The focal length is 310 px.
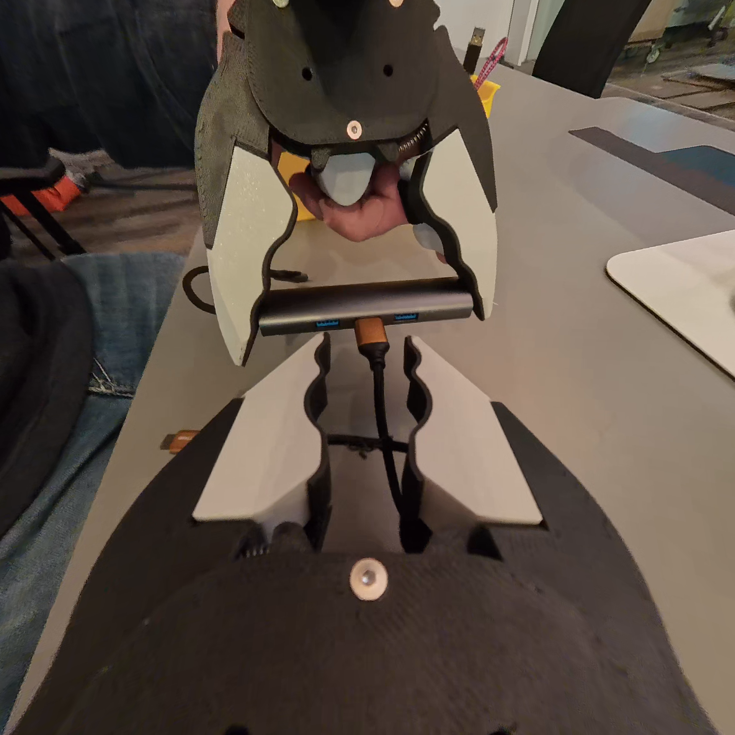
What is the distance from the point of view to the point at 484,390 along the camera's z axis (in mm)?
213

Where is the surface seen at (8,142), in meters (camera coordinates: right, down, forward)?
(-0.263, -0.165, 0.226)

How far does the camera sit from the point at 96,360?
0.909 ft

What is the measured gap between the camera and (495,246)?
0.155 meters

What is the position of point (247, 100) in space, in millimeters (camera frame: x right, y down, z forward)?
(-44, -99, 115)

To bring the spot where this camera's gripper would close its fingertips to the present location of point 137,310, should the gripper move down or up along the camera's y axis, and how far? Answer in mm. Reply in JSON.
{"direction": "up", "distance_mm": 46}

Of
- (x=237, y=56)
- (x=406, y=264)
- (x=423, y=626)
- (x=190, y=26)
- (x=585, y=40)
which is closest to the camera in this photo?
(x=423, y=626)

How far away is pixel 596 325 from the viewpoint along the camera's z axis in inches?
9.42

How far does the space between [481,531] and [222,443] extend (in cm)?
6.3

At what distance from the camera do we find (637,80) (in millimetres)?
2932

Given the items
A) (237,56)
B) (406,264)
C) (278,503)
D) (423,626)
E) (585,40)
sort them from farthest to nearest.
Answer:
(585,40)
(406,264)
(237,56)
(278,503)
(423,626)

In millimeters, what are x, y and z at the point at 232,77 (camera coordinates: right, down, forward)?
(-49, -105, 112)

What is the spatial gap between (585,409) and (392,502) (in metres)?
0.136

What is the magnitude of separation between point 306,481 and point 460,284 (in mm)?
137

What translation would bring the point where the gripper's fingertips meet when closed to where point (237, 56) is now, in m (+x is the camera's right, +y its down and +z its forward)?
(-0.047, -0.096, -0.043)

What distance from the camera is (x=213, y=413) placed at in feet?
0.730

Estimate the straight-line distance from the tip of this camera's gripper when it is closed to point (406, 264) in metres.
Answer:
0.190

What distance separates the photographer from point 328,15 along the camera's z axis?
0.352ft

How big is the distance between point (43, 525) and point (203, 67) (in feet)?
0.990

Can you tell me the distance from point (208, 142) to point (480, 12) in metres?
5.701

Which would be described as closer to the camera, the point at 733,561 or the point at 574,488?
the point at 574,488

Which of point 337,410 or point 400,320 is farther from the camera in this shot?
point 337,410

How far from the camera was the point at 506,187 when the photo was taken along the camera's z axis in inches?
15.78

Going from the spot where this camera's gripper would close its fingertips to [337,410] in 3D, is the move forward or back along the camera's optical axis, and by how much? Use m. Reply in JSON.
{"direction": "forward", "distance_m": 0.062}

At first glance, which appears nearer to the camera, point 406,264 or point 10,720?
point 10,720

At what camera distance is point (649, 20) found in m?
3.045

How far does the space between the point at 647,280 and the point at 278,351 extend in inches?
12.48
